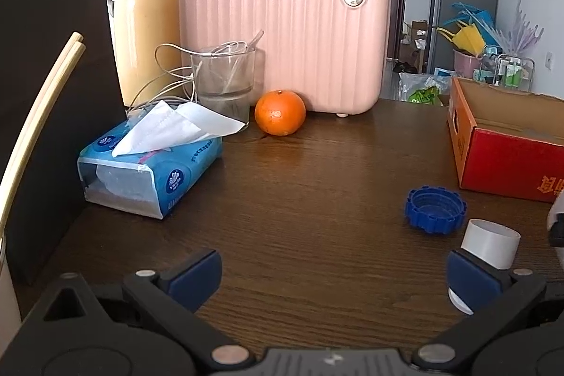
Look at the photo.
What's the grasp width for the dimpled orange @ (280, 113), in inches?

approx. 2.5 in

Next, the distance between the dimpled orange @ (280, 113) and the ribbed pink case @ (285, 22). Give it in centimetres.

approx. 12.5 cm

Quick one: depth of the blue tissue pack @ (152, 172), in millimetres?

approx. 254 mm

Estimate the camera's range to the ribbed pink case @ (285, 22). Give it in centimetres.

approx. 43.3 cm

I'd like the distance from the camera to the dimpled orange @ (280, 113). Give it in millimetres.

approx. 416 mm

